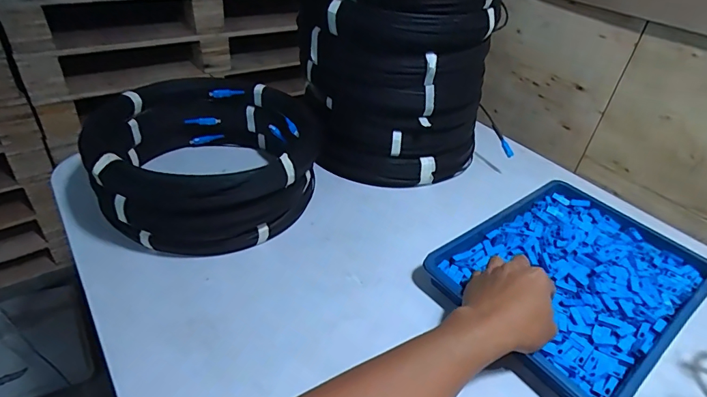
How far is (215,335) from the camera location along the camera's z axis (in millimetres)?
442

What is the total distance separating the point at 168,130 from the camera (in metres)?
0.661

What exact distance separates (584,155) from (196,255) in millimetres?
740

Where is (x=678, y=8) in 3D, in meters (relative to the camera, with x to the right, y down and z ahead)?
(0.506, -0.295, 0.658)

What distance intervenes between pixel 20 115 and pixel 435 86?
106.9 cm

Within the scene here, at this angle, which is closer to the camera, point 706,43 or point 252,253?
point 252,253

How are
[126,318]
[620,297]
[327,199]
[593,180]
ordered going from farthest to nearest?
1. [593,180]
2. [327,199]
3. [620,297]
4. [126,318]

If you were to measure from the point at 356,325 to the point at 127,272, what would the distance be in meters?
0.272

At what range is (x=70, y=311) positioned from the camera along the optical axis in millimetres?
1189

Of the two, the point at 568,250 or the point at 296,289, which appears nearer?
the point at 296,289

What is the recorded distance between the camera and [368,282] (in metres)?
0.522

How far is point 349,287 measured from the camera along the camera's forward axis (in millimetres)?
510

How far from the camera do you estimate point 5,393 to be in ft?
3.360

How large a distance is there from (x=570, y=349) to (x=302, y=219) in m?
0.359

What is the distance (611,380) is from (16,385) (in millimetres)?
1283

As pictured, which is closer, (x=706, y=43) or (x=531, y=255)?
(x=531, y=255)

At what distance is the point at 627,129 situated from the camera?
77.0 cm

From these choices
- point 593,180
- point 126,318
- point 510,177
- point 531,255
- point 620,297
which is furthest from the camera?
point 593,180

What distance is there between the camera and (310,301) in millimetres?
488

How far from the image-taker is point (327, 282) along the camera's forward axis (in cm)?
51.2

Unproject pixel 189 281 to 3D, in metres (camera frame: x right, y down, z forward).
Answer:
(-0.188, 0.095, 0.484)

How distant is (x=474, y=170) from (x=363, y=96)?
9.60 inches

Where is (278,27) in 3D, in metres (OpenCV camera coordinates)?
(-0.237, -0.543, 1.343)
